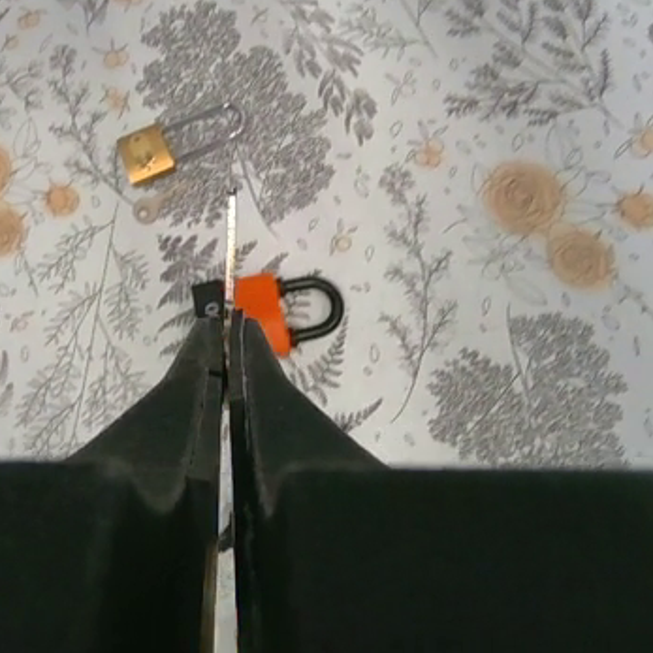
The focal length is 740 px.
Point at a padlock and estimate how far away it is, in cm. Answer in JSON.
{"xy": [145, 151], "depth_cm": 40.7}
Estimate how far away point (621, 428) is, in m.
0.332
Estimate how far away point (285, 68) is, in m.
0.422
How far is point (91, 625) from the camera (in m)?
0.033
